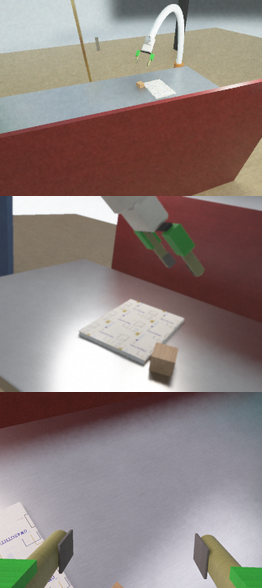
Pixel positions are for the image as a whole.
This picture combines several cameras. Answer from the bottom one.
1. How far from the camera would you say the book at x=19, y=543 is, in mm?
326 millimetres
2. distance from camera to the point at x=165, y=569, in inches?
13.9 inches
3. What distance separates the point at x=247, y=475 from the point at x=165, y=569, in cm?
29.1 centimetres
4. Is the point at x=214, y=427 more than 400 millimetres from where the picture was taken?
Yes
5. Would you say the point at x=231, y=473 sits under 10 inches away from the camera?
No
